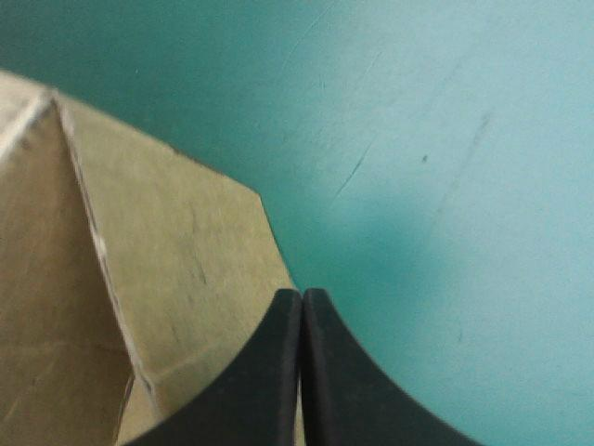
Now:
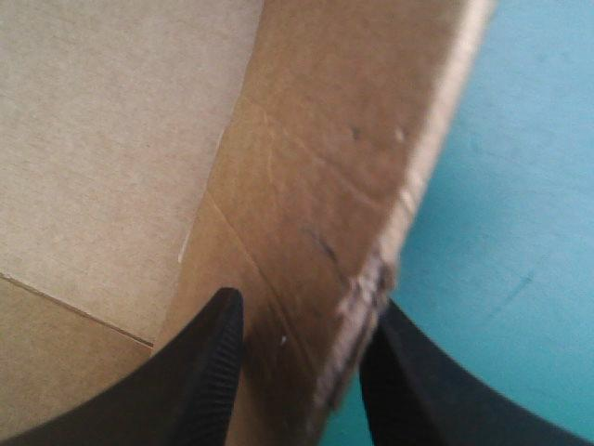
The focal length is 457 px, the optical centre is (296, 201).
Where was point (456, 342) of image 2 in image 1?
[329, 218]
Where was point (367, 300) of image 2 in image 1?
moved
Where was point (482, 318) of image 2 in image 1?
[345, 198]
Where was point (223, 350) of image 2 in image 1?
on the gripper
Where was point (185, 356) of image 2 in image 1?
on the gripper
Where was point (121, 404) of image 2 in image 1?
on the gripper
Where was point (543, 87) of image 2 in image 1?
[370, 41]
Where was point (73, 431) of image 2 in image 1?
on the gripper
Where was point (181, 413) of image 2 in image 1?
on the gripper
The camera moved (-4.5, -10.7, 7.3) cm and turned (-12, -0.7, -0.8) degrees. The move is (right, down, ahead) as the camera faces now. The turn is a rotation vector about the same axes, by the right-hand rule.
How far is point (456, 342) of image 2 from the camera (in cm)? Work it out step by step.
In image 1: (329, 218)
Lens distortion: small
Without the rotation = (329, 218) rotated by (12, 0.7, 0.8) degrees = (336, 122)
Disparity in y = 122 - 342 = -220 px
Pixels from centre = 122 - 201 = -79 px
Depth = (focal length × move down - pixels from centre × move ahead) / disparity = (457 × (-10.7) - (-79) × 7.3) / (-220) = (-4889.9 - (-576.7)) / (-220) = -4313.2 / (-220) = 19.6 cm
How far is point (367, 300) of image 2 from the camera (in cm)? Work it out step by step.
In image 1: it moved, so can't triangulate
Estimated depth ≈ 9.1 cm
